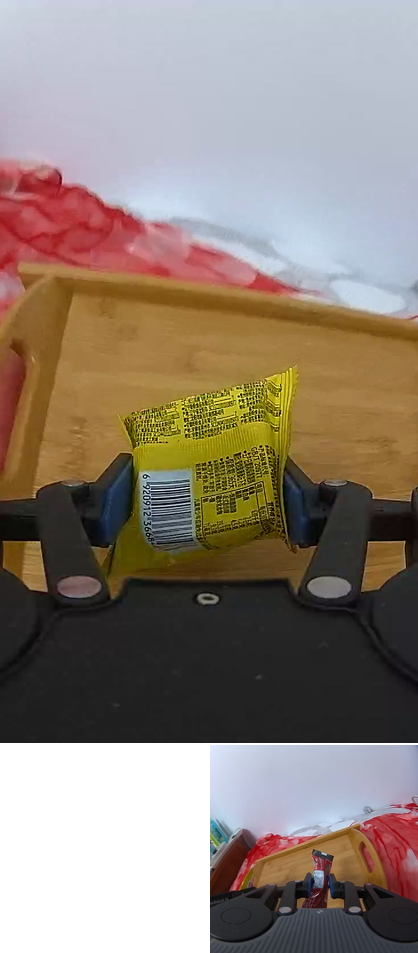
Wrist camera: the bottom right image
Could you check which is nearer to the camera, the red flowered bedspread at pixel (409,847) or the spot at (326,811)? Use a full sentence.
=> The red flowered bedspread at pixel (409,847) and the spot at (326,811) differ in depth, and the closer of them is the red flowered bedspread at pixel (409,847).
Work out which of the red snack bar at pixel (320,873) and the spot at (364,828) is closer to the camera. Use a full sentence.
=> Comparing the red snack bar at pixel (320,873) and the spot at (364,828), the smaller distance from the camera belongs to the red snack bar at pixel (320,873).
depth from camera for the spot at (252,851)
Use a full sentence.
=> The spot at (252,851) appears at a camera distance of 0.579 meters.
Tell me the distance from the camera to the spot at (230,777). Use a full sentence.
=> Seen from the camera, the spot at (230,777) lies at a depth of 0.409 meters.
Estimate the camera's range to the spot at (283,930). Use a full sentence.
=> The distance between the lens and the spot at (283,930) is 0.042 meters.
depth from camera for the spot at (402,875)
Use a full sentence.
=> From the lens, the spot at (402,875) is about 0.172 meters away.
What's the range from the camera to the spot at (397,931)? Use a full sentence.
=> The depth of the spot at (397,931) is 0.033 meters.
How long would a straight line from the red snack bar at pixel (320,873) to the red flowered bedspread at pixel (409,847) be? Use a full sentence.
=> Going straight from the red snack bar at pixel (320,873) to the red flowered bedspread at pixel (409,847) covers 0.213 meters.
